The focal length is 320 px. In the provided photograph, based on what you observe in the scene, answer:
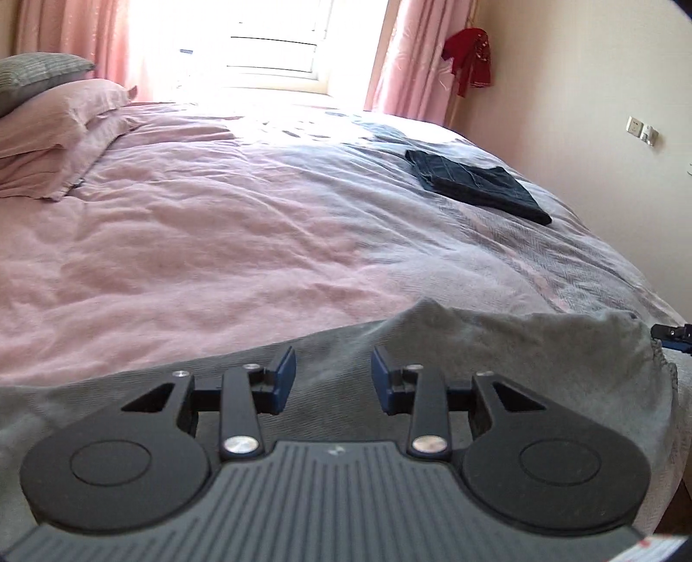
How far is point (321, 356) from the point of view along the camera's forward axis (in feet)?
0.710

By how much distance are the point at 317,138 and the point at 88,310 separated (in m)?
0.719

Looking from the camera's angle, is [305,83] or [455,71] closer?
[455,71]

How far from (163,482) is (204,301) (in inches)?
10.37

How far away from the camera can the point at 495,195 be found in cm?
62.5

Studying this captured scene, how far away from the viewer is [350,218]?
0.469m

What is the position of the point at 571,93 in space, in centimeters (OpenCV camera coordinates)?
(128.6, -99.3, 121.1)

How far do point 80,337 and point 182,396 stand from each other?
9.56 inches

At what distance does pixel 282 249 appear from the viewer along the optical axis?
1.275ft

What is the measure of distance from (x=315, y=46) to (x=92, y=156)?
2.317 metres

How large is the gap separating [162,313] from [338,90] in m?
2.364

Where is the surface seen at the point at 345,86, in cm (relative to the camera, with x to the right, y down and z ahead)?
(5.6, -133.8, 203.0)

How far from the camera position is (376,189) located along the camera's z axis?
56.9 centimetres

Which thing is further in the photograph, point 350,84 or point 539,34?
point 350,84

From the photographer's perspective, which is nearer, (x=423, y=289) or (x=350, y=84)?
(x=423, y=289)

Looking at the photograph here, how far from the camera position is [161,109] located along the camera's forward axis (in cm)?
89.9

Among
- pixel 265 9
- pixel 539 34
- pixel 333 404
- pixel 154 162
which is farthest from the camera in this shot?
pixel 265 9

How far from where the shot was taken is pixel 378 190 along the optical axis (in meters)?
0.565

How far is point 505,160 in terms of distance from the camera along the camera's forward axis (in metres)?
1.757

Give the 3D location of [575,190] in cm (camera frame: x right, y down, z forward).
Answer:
(128.2, -44.9, 134.2)

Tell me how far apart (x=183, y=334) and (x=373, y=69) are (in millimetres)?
1882

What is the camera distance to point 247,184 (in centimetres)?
50.9

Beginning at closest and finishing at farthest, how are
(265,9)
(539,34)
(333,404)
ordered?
(333,404)
(539,34)
(265,9)
